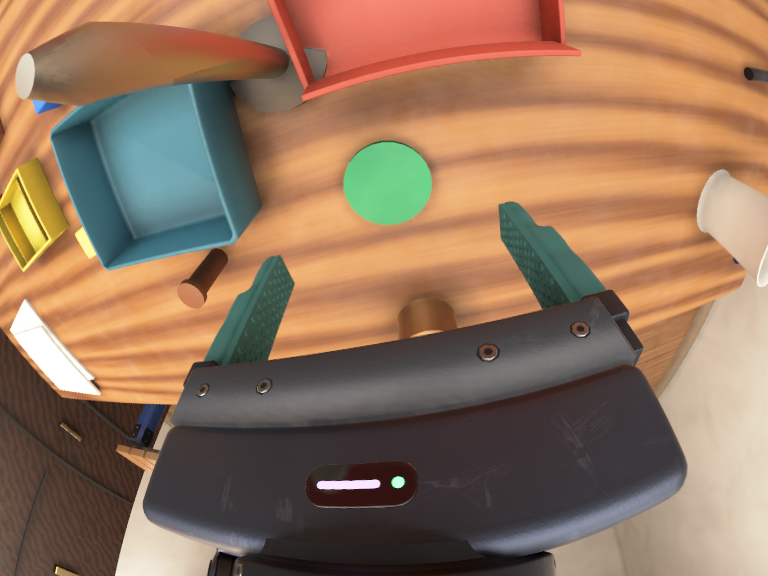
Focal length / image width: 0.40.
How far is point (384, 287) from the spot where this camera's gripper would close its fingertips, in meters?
0.13

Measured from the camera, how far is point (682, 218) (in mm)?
221

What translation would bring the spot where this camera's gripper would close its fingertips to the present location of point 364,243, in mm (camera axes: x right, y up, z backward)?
(-19, 15, -102)

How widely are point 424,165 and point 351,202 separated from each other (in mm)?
60

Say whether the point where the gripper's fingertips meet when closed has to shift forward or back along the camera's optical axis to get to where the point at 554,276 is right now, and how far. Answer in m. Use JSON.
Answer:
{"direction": "back", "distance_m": 0.063}

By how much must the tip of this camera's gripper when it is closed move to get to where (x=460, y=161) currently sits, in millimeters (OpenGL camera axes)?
(53, 72, -59)

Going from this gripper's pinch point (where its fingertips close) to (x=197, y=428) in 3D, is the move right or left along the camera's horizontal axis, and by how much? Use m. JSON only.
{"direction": "left", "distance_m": 0.047}

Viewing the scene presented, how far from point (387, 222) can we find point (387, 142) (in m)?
0.06

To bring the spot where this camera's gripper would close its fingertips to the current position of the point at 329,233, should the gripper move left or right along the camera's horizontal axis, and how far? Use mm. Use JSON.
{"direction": "left", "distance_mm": 47}

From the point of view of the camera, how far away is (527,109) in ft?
0.60

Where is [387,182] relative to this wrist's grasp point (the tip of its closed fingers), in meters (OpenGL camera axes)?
(0.000, 0.054, -0.062)

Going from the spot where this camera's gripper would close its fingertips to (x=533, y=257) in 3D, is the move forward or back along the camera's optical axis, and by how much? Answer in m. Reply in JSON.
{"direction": "back", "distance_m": 0.048}

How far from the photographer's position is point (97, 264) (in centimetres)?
26.0

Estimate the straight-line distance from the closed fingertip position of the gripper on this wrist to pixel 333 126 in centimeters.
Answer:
10.8

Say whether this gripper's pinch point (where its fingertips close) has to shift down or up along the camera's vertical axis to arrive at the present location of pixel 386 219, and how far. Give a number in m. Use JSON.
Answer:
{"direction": "up", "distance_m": 0.031}

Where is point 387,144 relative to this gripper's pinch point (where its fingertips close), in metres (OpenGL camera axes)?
(0.000, 0.077, -0.045)

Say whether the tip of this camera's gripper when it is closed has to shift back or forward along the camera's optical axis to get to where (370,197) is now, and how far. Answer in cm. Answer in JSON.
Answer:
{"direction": "forward", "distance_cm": 6.9}

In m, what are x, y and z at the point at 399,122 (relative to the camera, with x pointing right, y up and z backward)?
(0.011, 0.114, -0.193)

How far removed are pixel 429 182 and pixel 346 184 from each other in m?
0.06

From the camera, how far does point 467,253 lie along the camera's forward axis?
25.8 centimetres
